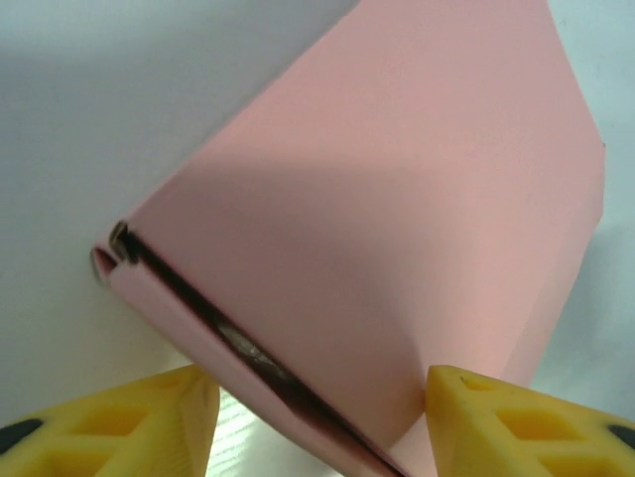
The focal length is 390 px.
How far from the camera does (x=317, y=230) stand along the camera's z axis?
90mm

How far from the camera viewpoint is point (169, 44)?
99 mm

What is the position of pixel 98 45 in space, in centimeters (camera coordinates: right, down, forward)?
(-5.0, -4.5, 8.9)

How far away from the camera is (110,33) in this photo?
0.091 m

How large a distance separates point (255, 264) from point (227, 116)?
0.161 ft

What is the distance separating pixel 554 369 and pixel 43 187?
26.3cm

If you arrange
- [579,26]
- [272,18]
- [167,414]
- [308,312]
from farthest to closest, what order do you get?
1. [579,26]
2. [272,18]
3. [308,312]
4. [167,414]

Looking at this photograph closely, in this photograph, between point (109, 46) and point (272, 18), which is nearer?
point (109, 46)

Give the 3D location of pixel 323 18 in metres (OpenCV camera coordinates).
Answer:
(0.003, -0.072, 0.127)

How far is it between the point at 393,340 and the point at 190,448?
2.06 inches

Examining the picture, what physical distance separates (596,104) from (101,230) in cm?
31.3

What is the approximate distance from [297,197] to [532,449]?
63 mm

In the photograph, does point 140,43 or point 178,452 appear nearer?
point 178,452

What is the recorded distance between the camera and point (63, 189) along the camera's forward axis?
0.086 metres

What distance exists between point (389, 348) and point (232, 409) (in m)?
0.049

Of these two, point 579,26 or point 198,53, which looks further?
point 579,26

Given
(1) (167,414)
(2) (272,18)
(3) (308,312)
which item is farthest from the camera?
(2) (272,18)

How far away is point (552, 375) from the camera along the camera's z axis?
0.743 ft

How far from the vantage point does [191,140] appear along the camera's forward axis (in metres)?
0.102

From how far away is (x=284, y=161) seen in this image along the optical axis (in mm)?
88

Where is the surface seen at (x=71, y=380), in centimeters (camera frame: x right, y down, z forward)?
(-5.5, 3.2, 8.7)

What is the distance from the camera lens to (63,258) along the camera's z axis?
0.086m

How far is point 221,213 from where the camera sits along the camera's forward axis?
79 mm
